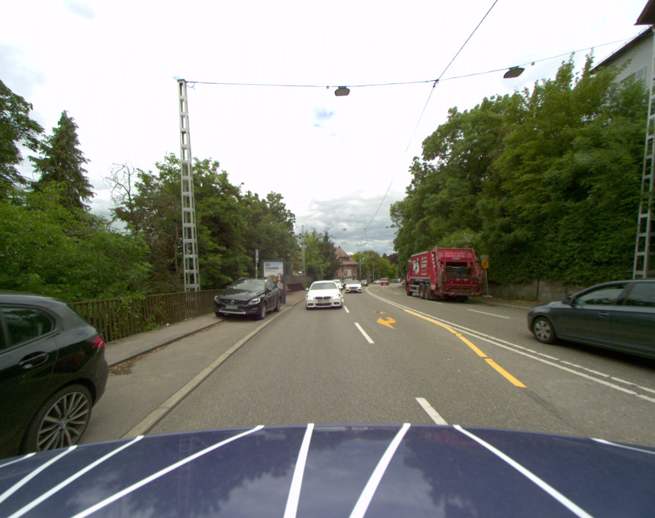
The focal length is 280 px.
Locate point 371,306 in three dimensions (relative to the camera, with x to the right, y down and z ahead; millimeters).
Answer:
(2407, 2668, 15730)

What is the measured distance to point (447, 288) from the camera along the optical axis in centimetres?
1655

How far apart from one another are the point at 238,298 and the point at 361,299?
12449 mm

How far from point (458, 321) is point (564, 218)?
7.85m

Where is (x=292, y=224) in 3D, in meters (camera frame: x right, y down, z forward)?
(-3.74, -3.53, 30.02)

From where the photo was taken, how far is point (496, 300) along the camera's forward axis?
1902 centimetres

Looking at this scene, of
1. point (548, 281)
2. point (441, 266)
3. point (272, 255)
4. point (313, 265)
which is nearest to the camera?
point (548, 281)

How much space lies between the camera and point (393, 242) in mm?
56895

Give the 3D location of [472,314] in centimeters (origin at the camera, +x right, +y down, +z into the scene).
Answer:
(615, 241, 1242)

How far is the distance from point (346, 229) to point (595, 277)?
1158 inches

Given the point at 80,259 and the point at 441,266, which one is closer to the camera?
the point at 80,259

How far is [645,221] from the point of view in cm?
1044

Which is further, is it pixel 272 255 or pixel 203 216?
pixel 272 255

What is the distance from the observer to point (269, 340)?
7528 mm

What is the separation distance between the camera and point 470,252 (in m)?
17.8

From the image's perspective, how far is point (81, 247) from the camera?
810 centimetres

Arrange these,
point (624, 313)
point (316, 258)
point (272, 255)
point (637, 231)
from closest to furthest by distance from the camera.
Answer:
point (624, 313) < point (637, 231) < point (272, 255) < point (316, 258)

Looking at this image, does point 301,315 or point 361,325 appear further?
point 301,315

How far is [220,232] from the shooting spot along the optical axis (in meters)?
19.4

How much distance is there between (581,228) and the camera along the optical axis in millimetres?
12315

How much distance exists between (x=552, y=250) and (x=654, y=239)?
413cm

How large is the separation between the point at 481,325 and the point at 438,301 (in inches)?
354

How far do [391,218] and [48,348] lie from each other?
49843 mm
